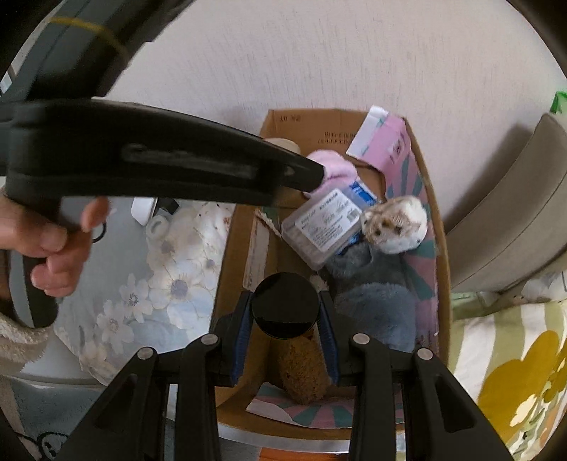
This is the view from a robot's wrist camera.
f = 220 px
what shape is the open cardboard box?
rectangular
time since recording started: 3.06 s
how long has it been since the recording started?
3.06 s
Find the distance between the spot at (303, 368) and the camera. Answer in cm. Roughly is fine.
15
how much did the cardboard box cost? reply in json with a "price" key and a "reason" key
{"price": null, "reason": "can't tell the price from a photo"}
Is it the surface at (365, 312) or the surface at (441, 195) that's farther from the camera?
surface at (441, 195)
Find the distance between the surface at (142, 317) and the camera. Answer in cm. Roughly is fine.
24
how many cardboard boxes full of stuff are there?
just one
